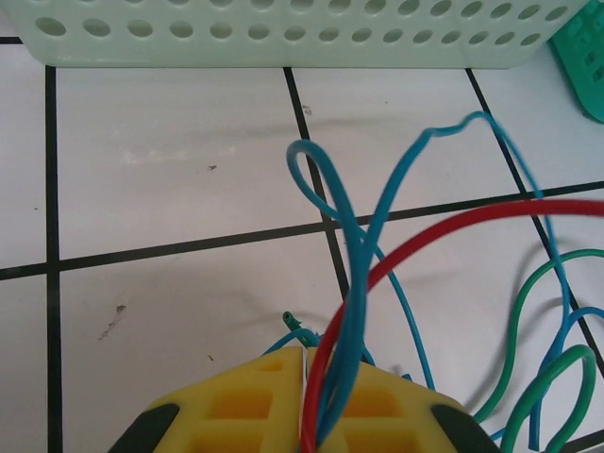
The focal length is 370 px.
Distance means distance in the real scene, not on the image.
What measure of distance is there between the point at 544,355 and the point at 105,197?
0.181 metres

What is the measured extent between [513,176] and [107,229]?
0.590 ft

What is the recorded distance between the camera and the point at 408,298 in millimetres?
146

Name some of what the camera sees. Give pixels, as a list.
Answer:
- blue cable (326,184)
- green cable (514,322)

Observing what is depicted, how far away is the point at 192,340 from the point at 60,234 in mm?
59

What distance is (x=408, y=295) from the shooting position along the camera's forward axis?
0.480 feet

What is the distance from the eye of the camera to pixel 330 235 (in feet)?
0.489

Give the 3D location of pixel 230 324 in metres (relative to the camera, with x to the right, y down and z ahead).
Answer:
(-0.024, 0.033, 0.130)

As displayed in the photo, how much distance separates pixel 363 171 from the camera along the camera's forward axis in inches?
6.41

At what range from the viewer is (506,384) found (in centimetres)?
13.9

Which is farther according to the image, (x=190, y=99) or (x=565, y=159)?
(x=565, y=159)

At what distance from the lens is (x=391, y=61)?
0.180m

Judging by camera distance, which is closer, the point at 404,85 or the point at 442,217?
the point at 442,217

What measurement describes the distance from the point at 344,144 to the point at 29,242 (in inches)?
4.97

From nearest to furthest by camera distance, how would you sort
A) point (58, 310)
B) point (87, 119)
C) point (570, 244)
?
1. point (58, 310)
2. point (87, 119)
3. point (570, 244)

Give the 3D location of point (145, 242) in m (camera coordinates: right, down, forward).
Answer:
(-0.056, 0.005, 0.134)

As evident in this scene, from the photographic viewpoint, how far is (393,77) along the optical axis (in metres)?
0.185

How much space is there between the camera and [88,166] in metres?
0.140
